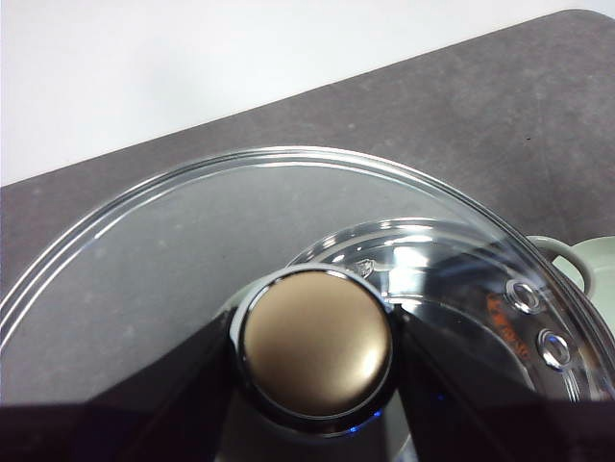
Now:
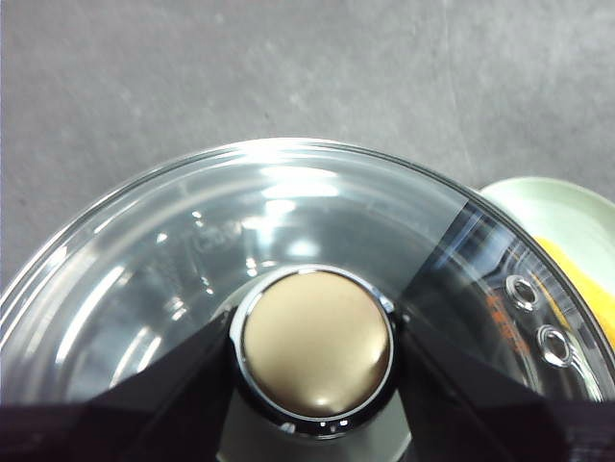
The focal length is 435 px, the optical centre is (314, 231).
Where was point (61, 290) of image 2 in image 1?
hidden
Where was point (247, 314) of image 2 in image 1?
moved
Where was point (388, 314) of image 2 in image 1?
on the gripper
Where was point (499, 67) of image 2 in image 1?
[591, 146]
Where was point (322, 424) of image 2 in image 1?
moved
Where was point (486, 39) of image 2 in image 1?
[578, 124]
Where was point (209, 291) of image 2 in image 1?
hidden
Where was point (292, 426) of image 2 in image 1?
moved
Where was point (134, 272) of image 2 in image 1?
hidden
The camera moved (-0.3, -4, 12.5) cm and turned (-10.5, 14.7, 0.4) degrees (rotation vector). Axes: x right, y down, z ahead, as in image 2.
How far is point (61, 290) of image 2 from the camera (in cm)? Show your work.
Match in image 1: hidden, so can't triangulate
Estimated depth: about 16.1 cm
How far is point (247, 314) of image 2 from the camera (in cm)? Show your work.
Match in image 1: it moved, so can't triangulate
Estimated depth: about 10.6 cm
